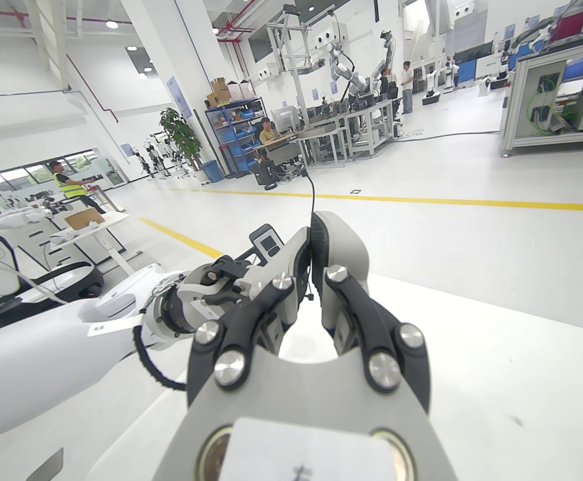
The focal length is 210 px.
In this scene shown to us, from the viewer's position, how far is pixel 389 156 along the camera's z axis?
355.7 centimetres

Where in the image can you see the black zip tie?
(313,192)

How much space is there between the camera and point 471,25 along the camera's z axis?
469.6cm

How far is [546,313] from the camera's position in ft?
3.15

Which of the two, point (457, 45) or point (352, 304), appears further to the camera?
point (457, 45)

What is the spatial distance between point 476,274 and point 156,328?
1.56 metres

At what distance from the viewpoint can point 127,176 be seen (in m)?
6.16

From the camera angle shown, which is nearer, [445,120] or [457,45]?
[445,120]

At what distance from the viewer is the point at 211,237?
8.629ft

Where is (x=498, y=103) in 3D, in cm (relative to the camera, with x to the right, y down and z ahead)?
(382.6, -246.6, 410.3)

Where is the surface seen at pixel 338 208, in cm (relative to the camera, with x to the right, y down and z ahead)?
(35.0, -19.1, 240.7)

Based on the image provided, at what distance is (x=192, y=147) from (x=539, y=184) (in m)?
6.10

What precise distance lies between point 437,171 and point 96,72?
8.16 m

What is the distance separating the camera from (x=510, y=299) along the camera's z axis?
1057mm

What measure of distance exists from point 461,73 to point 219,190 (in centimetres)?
669.8

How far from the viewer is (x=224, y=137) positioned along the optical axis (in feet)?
15.65

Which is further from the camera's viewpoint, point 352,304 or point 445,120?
point 445,120

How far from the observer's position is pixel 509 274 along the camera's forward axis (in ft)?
3.84
